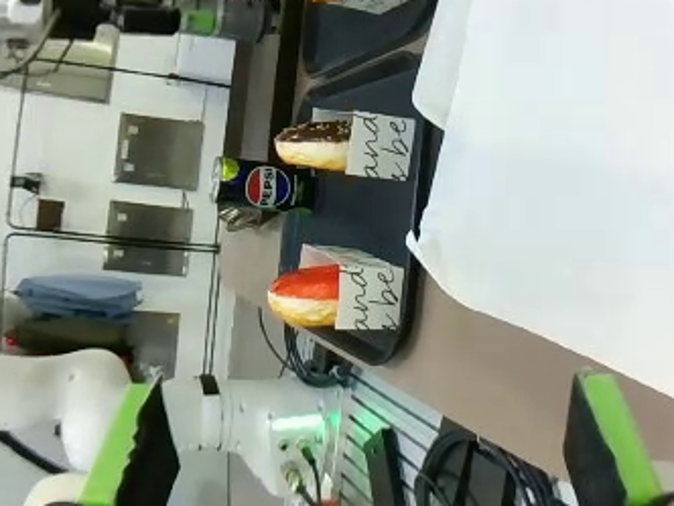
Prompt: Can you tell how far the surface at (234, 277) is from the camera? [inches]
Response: 42.8 in.

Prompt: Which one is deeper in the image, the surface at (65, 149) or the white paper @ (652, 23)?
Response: The surface at (65, 149).

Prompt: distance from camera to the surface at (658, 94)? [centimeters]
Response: 32.8 cm.

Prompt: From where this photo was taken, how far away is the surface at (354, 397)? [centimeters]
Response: 103.6 cm.

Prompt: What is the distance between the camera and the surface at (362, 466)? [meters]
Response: 0.981 m.

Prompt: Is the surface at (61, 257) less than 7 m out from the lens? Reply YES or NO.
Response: YES.

